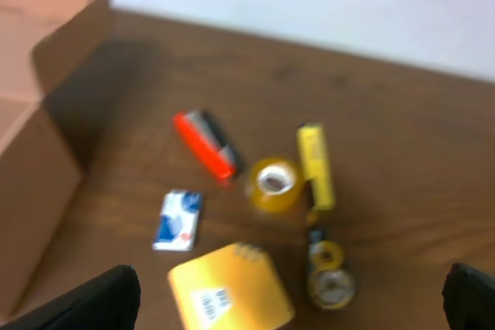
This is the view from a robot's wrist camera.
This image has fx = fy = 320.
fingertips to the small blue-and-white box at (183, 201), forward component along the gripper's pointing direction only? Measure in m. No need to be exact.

0.19 metres

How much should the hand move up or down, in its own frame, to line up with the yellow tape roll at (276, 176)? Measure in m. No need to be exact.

Down by 0.07 metres

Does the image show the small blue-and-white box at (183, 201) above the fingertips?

Yes

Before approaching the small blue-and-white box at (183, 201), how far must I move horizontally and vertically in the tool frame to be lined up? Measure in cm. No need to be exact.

Left by 10 centimetres / down by 8 centimetres

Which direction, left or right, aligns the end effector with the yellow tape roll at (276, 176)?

Left

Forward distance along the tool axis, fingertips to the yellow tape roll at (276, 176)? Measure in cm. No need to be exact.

23 centimetres

